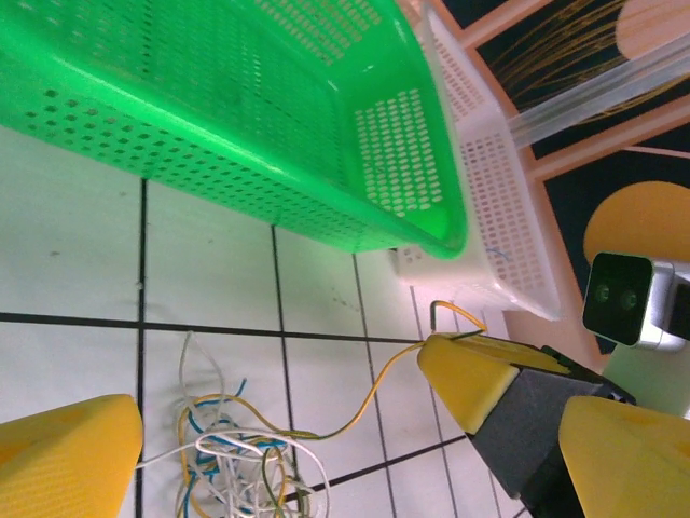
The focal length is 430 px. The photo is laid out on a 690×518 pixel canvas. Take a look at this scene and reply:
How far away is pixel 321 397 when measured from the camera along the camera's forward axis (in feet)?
1.001

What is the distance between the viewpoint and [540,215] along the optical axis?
29.49 inches

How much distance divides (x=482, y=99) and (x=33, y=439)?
668 mm

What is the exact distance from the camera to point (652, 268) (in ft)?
0.595

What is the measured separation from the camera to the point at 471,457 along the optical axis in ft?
1.485

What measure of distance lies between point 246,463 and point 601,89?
0.774 metres

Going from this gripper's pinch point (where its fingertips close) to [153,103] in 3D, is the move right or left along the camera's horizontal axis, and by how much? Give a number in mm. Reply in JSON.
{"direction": "left", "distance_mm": 67}

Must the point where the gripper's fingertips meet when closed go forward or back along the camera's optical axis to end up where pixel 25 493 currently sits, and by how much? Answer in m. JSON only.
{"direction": "back", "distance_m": 0.032}

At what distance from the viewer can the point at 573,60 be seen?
0.652 meters

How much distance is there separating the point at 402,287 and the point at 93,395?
314 mm

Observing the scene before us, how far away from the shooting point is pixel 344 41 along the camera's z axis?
0.415 m

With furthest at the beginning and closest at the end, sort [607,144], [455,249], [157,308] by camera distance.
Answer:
1. [607,144]
2. [455,249]
3. [157,308]

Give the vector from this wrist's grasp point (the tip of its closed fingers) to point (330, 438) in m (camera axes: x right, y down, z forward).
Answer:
(-0.010, 0.090, 0.205)

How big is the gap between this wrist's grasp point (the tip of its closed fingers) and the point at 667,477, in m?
0.056

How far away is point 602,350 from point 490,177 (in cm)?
31.9

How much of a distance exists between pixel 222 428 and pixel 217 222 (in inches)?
5.01

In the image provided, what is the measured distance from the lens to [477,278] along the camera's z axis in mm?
366

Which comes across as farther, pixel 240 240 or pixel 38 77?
pixel 240 240

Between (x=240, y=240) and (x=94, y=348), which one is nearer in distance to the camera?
(x=94, y=348)

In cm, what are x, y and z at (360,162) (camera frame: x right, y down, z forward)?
(1.8, -10.0, 43.0)

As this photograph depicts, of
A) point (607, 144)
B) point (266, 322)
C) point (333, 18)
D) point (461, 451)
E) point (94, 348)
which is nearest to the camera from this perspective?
point (94, 348)

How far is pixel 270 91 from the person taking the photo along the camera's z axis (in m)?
0.363

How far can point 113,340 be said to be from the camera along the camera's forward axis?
0.205 m

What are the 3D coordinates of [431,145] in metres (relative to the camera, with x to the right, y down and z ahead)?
(0.083, -0.109, 0.399)

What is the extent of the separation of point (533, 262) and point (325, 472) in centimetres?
41.4

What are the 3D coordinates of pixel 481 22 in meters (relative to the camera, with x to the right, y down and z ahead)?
(0.184, -0.317, 0.561)

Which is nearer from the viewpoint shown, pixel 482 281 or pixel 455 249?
pixel 455 249
